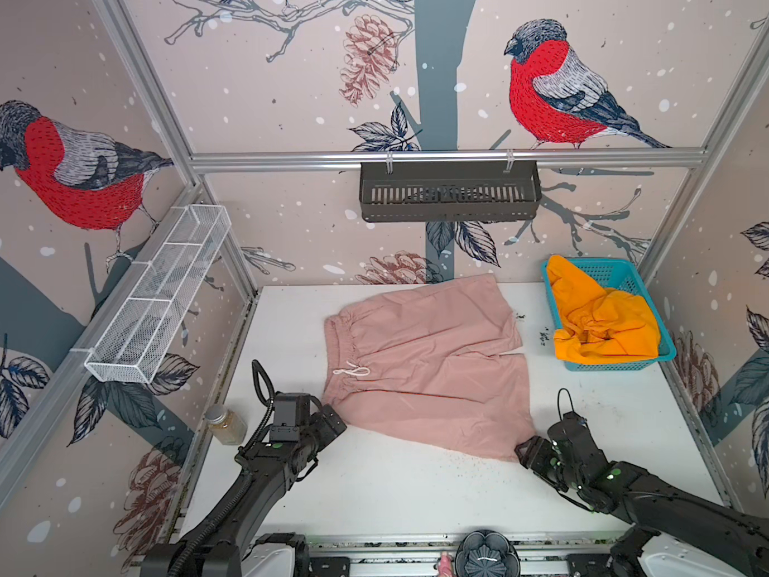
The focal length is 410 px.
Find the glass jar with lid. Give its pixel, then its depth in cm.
(222, 422), 85.1 cm
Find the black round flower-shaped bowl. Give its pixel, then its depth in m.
(487, 566), 0.750 m
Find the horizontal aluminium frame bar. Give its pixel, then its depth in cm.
(359, 161), 93.4 cm
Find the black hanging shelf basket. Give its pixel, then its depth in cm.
(508, 189), 95.6 cm
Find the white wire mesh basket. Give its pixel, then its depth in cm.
(159, 288), 80.2 cm
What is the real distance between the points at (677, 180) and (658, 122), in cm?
17.3
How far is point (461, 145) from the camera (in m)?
0.96
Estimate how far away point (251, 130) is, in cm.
90.4
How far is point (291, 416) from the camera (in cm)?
68.3
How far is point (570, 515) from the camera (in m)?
0.82
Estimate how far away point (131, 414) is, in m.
0.79
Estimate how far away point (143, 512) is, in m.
0.81
